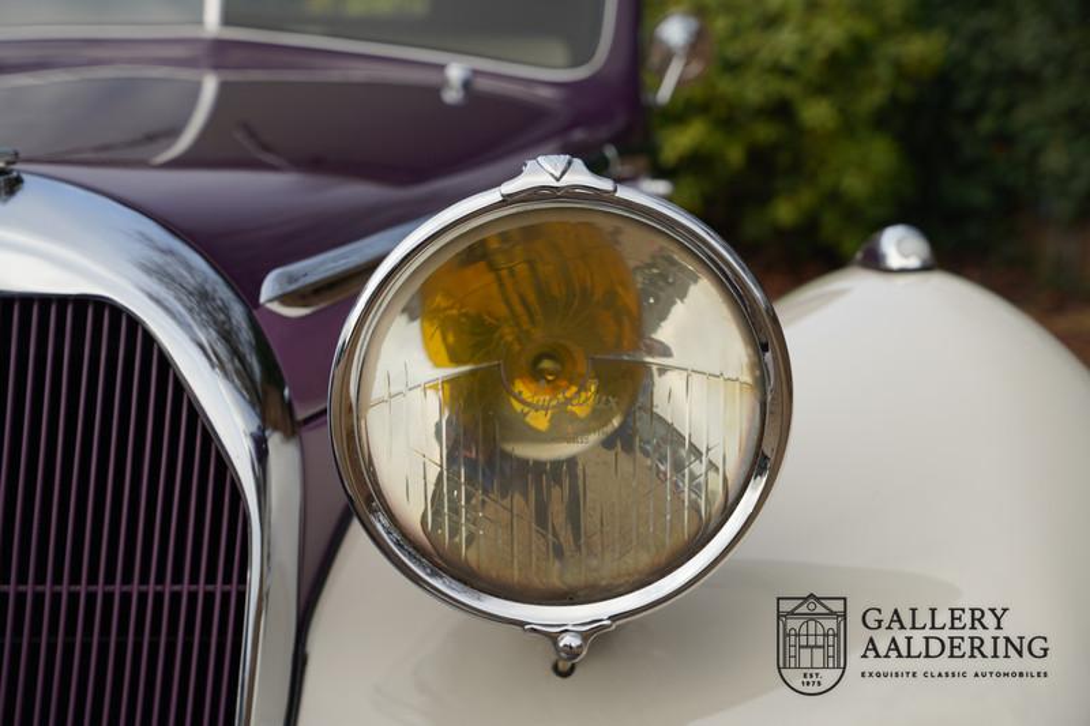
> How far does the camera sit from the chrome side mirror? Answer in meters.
Estimated at 2.6 m.
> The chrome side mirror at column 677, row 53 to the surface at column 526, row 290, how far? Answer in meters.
I get 1.3 m.
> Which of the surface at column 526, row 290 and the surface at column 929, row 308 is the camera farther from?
The surface at column 929, row 308 is further away.
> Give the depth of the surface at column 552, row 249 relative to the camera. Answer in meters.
Maybe 1.4 m.
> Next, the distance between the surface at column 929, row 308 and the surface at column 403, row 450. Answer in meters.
Somewhere around 0.6 m.
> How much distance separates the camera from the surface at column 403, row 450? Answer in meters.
About 1.4 m.
